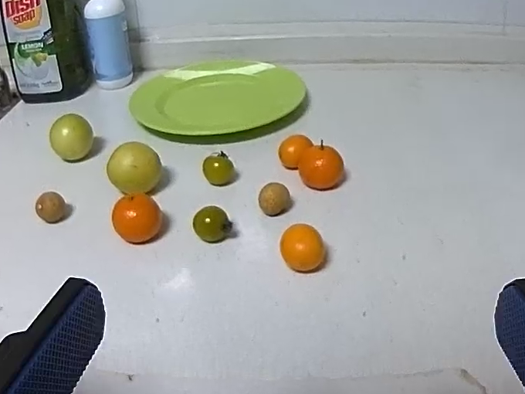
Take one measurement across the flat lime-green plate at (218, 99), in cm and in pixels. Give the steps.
True size ~ 22.0 cm
Edge pixels: (129, 111), (307, 91)
Size in the image = sqrt((307 - 129)**2 + (111 - 91)**2) = 179 px
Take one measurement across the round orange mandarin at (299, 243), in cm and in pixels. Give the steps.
True size ~ 3.8 cm
Edge pixels: (291, 226), (314, 272)
Size in the image = sqrt((314 - 291)**2 + (272 - 226)**2) = 51 px
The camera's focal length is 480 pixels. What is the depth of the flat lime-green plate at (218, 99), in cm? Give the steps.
Depth = focal length * true size / size in the image = 480 * 22.0 / 179 = 59.0 cm
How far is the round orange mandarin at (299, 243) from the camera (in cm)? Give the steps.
Depth = focal length * true size / size in the image = 480 * 3.8 / 51 = 35.8 cm
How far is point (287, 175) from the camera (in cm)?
45.6
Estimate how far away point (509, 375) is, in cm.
24.8
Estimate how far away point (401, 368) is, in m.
0.263
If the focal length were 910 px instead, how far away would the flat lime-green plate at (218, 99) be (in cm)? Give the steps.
Depth = focal length * true size / size in the image = 910 * 22.0 / 179 = 111.8 cm
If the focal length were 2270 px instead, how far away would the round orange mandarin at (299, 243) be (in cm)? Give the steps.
Depth = focal length * true size / size in the image = 2270 * 3.8 / 51 = 169.1 cm
